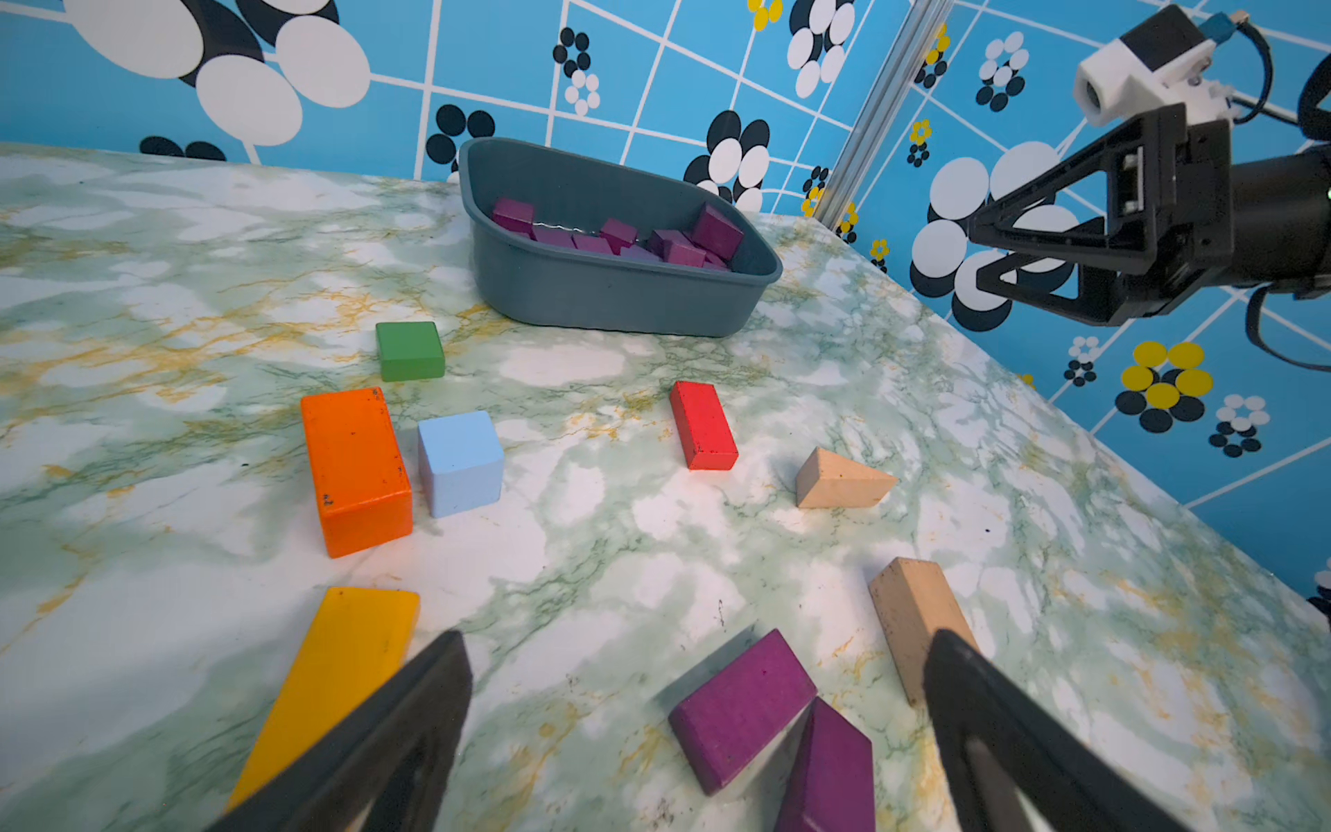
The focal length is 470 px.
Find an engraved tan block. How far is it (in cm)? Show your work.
Position in the image: (917, 608)
Opposite edges: (886, 640), (961, 612)
Apparent size = √((961 − 886)² + (640 − 612)²) = 80 px
Physical size ≈ 3.9 cm
Distance from the camera = focal length × physical size ÷ apparent size = 470 × 3.9 ÷ 80 = 22.9 cm
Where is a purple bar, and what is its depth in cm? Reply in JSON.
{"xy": [714, 235], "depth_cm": 44.0}
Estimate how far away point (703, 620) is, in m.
0.222
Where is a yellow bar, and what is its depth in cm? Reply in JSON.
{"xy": [353, 651], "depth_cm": 15.4}
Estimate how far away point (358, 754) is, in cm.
6.6
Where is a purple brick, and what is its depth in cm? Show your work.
Position in the image: (737, 712)
Opposite edges: (686, 757), (801, 665)
Apparent size = √((801 − 686)² + (757 − 665)²) = 147 px
Physical size ≈ 6.1 cm
Distance from the camera = focal length × physical size ÷ apparent size = 470 × 6.1 ÷ 147 = 19.5 cm
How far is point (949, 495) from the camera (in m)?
0.361
